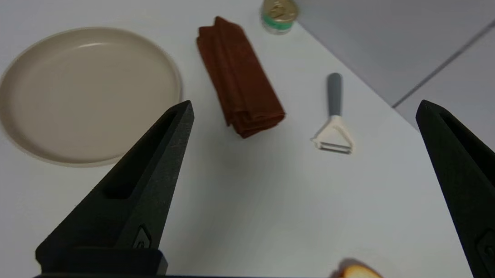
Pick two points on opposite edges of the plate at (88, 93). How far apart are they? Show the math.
Real span: about 21.2 cm
Opposite edges: (24, 149), (143, 37)
Apparent span = sqrt((143 - 24)^2 + (149 - 37)^2) = 163 px
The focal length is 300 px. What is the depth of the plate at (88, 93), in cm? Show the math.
Depth = focal length * real span / apparent span = 300 * 21.2 / 163 = 39.0 cm
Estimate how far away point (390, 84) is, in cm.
53.0
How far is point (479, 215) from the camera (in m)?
0.085
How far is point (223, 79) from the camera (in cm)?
44.8
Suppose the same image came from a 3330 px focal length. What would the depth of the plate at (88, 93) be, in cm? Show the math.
Depth = focal length * real span / apparent span = 3330 * 21.2 / 163 = 433.1 cm
